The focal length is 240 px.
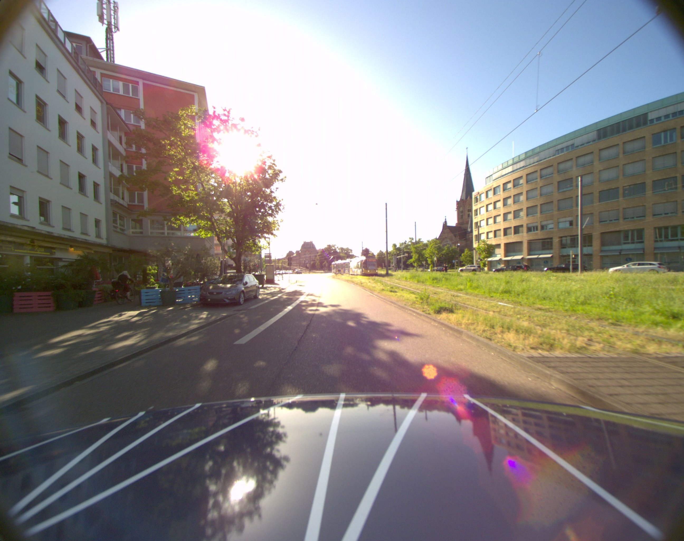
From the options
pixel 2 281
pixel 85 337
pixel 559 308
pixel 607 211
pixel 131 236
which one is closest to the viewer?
pixel 85 337

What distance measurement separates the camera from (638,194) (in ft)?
134

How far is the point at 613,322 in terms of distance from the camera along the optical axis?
5935 mm

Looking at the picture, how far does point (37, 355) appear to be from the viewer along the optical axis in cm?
532

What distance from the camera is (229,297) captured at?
10.5m

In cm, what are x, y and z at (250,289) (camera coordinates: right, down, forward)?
(-482, 84, 1243)

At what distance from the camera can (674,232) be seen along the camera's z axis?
3852 centimetres

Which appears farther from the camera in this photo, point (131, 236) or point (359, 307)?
point (131, 236)

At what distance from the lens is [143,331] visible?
22.9ft

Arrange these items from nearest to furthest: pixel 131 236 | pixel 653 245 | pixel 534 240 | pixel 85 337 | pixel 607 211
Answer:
1. pixel 85 337
2. pixel 131 236
3. pixel 653 245
4. pixel 607 211
5. pixel 534 240

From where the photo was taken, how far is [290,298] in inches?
568

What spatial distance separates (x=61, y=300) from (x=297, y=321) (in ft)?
34.8

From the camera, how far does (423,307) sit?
339 inches

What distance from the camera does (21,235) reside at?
39.4 feet

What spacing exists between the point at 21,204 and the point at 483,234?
246ft

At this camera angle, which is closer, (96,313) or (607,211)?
(96,313)

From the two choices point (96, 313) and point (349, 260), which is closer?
point (96, 313)

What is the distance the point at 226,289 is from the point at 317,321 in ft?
17.8

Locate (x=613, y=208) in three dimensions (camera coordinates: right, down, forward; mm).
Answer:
(44732, -10763, 39795)

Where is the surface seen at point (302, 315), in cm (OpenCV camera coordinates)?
(-153, 156, 890)

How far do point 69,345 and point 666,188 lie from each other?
210 feet

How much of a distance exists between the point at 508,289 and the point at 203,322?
13.6 m

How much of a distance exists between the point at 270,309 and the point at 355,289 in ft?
27.5
